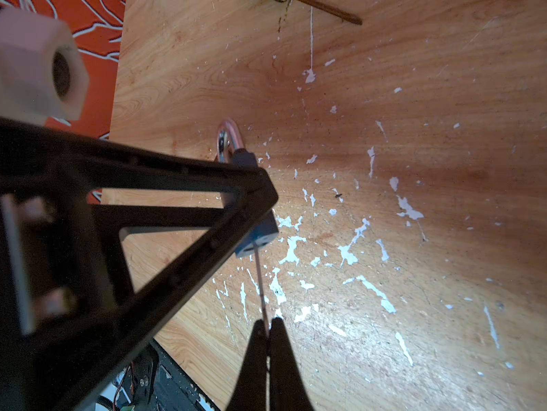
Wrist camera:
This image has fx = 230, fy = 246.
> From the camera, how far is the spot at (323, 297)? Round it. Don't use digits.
twenty centimetres
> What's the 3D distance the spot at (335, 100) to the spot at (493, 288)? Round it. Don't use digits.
seventeen centimetres
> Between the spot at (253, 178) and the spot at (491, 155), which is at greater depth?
the spot at (491, 155)
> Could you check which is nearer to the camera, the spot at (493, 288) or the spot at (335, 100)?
the spot at (493, 288)
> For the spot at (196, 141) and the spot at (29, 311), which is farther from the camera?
the spot at (196, 141)
